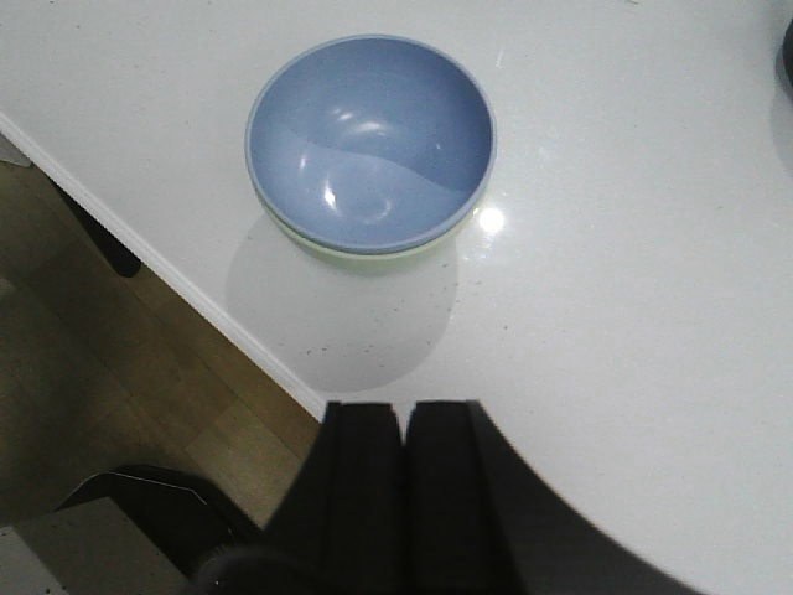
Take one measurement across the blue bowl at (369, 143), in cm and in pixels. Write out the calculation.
Physical size ≈ 13.4 cm
Opposite edges: (245, 145), (493, 145)
Size in the image = 493 - 245 = 248 px
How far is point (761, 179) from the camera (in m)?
0.407
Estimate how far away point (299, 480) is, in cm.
9.0
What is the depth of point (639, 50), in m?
0.455
